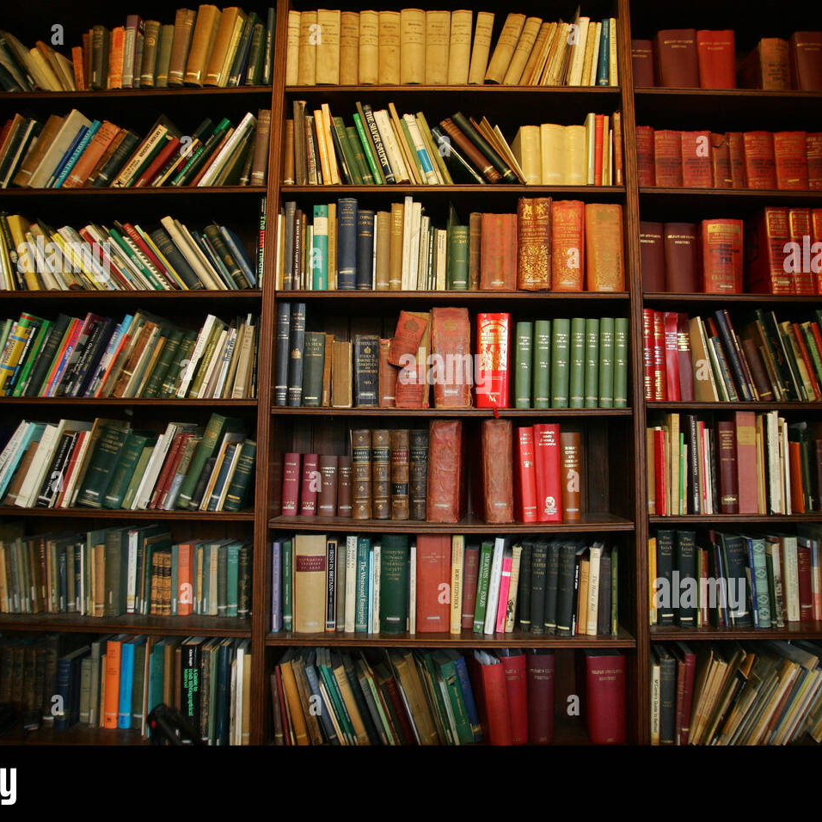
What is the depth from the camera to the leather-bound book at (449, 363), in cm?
170.1
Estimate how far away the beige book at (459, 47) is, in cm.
174.5
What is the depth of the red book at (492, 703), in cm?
161.3
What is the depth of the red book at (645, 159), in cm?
176.3
